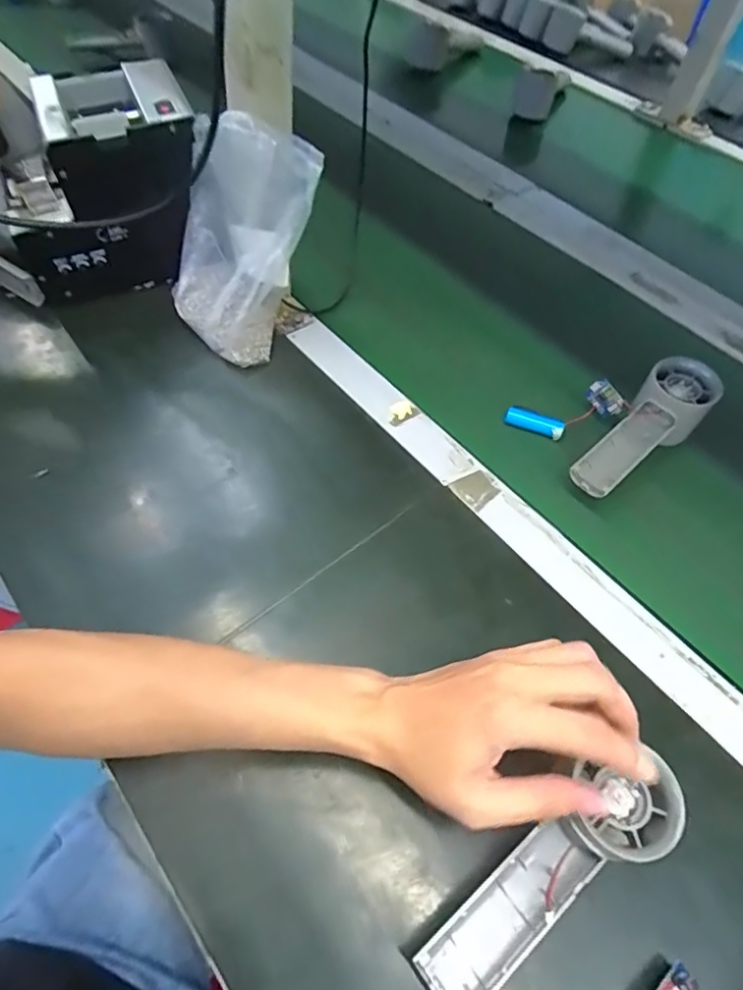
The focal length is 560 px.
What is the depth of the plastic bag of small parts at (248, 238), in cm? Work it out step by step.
Edges: (271, 129), (210, 348)
Actual size: about 19.6 cm
Size in the image = sqrt((271 - 210)^2 + (348 - 129)^2) = 227 px
Depth = focal length * actual size / size in the image = 560 * 19.6 / 227 = 48.4 cm
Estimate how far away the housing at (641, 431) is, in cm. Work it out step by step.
Edges: (705, 364), (589, 496)
Actual size: about 14.8 cm
Size in the image = sqrt((705 - 589)^2 + (496 - 364)^2) = 176 px
Depth = focal length * actual size / size in the image = 560 * 14.8 / 176 = 47.1 cm
